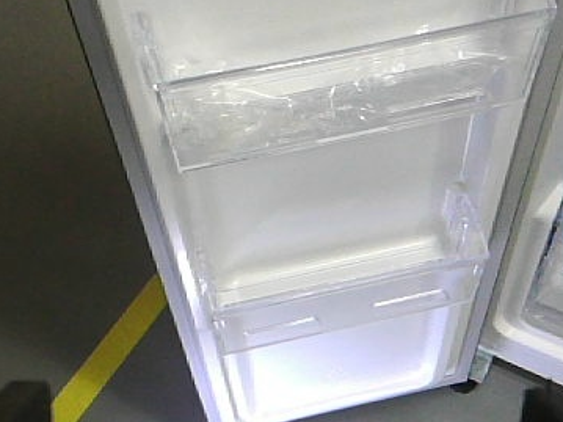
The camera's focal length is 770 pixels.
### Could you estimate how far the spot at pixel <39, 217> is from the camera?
Depth: 145 centimeters.

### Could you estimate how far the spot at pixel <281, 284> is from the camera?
Depth: 81 centimeters.

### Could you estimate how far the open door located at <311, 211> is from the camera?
Depth: 75 centimeters.

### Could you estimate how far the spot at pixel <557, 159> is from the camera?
Depth: 85 centimeters.

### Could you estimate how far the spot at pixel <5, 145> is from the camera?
Depth: 157 centimeters.

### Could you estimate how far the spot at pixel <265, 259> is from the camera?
Depth: 80 centimeters.

